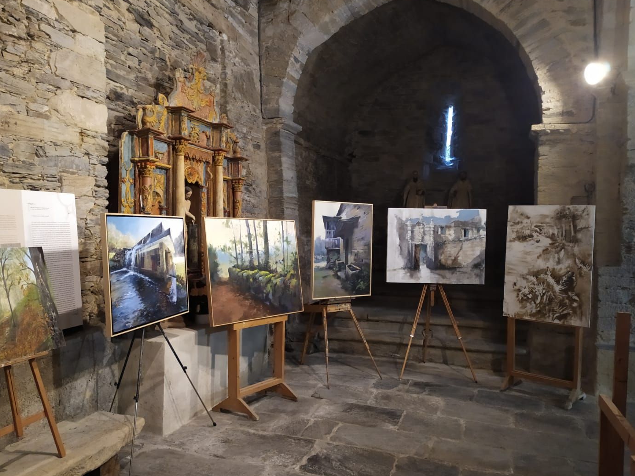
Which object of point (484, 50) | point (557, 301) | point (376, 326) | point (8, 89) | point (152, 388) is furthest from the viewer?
point (484, 50)

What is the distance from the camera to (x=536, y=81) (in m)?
4.71

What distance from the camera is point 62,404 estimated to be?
112 inches

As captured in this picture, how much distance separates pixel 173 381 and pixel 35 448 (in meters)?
1.07

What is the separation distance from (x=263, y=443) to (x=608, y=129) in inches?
155

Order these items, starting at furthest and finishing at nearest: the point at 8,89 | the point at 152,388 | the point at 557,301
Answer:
the point at 557,301
the point at 152,388
the point at 8,89

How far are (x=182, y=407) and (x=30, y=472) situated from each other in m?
1.38

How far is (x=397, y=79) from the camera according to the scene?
8.29m

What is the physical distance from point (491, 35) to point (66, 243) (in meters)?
6.27

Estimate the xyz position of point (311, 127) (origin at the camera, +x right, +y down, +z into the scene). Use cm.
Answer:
(-9, -153, 672)

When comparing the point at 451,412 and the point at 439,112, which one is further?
the point at 439,112

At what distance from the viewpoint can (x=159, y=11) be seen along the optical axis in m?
4.03

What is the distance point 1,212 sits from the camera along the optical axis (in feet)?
8.28

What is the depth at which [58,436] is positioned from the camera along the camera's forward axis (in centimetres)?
218

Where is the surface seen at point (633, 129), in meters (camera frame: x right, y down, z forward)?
(2.60, -0.89, 4.08)

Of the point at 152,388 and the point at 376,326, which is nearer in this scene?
the point at 152,388

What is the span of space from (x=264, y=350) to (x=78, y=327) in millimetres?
1928

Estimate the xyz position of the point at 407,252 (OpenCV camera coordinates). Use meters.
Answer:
(0.85, 0.14, 4.63)

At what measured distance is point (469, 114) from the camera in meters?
8.07

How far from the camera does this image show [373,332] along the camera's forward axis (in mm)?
5524

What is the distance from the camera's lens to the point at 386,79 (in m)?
8.29

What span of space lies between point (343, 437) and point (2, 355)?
2093 millimetres
